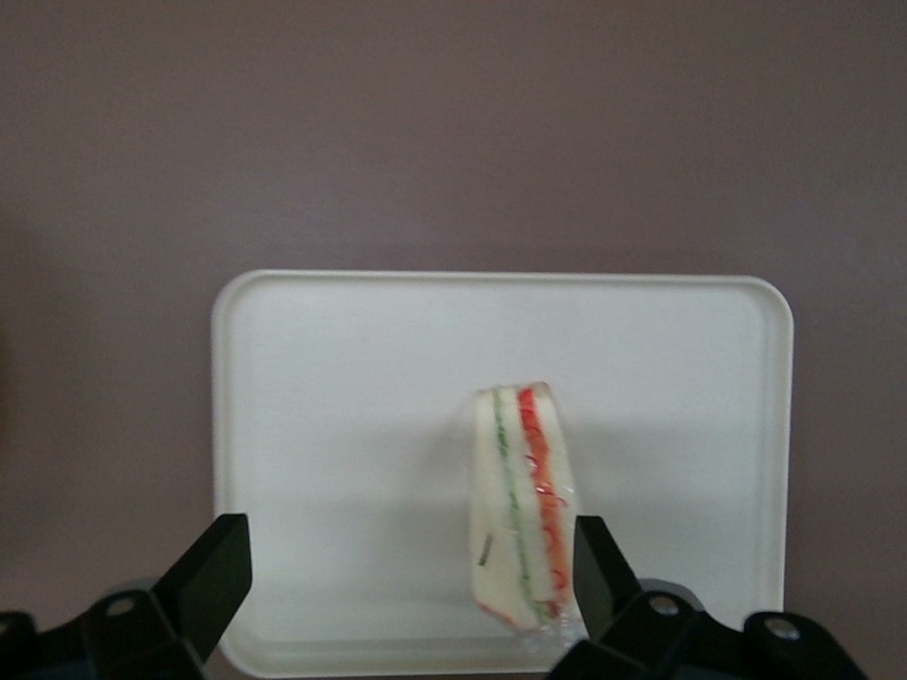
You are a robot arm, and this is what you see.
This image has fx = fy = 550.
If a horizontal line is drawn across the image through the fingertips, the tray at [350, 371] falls above it.
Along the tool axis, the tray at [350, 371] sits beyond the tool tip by 19.9 cm.
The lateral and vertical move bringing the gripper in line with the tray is 5.6 cm to the left and 0.4 cm up.
